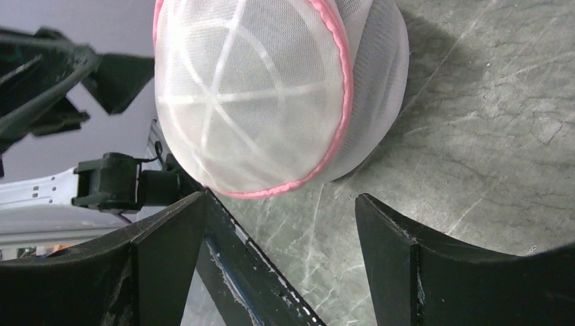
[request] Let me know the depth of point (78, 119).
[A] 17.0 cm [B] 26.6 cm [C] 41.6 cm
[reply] B
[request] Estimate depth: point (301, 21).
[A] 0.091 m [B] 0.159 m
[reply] B
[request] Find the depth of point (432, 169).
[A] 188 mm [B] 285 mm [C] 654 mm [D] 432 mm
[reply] A
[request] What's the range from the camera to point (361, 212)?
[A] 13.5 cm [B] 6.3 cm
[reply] A
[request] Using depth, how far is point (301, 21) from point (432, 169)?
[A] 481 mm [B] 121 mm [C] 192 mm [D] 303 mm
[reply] B
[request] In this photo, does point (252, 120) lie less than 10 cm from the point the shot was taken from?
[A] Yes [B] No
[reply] B
